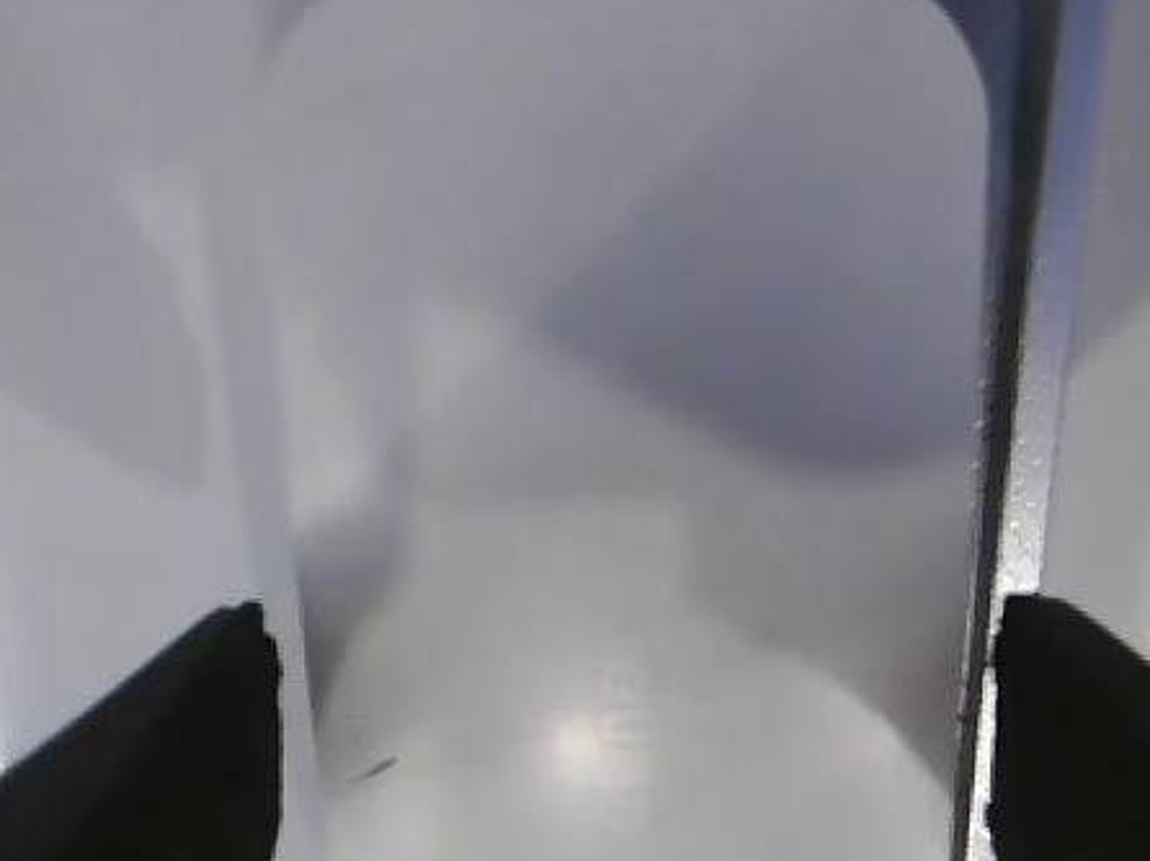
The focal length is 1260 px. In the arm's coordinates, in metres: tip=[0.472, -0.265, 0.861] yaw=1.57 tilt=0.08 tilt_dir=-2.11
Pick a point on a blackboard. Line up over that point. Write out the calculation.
Blackboard: at (635, 436)
Where the gripper would land: (629, 658)
Error right in the picture ≈ 0.001 m
Error up in the picture ≈ 0.023 m
Picture right, in the arm's axes = (cos(yaw), sin(yaw)) = (cos(1.57), sin(1.57)) = (0.001, 1.000)
Picture up, in the arm's axes = (-sin(yaw), cos(yaw)) = (-1.000, 0.001)
Move = error right * picture right + error up * picture up = 0.001 * (0.001, 1.000) + 0.023 * (-1.000, 0.001) = (-0.023, 0.001) m
Target = tip + move = (0.472, -0.265) + (-0.023, 0.001) = (0.449, -0.264) m
Length of the move = sqrt((-0.023)^2 + 0.001^2) = 0.023 m
Lined up before moving (within 0.02 m)? 0.023 >= 0.02, so no
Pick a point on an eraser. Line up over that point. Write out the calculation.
Eraser: at (622, 491)
Where the gripper would land: (629, 658)
Error right in the picture ≈ 0.000 m
Error up in the picture ≈ 0.018 m
Picture right, in the arm's axes = (cos(yaw), sin(yaw)) = (cos(1.57), sin(1.57)) = (0.001, 1.000)
Picture up, in the arm's axes = (-sin(yaw), cos(yaw)) = (-1.000, 0.001)
Move = error right * picture right + error up * picture up = 0.000 * (0.001, 1.000) + 0.018 * (-1.000, 0.001) = (-0.018, 0.000) m
Target = tip + move = (0.472, -0.265) + (-0.018, 0.000) = (0.454, -0.265) m
Length of the move = sqrt((-0.018)^2 + 0.000^2) = 0.018 m
Lined up before moving (within 0.02 m)? 0.018 < 0.02, so yes
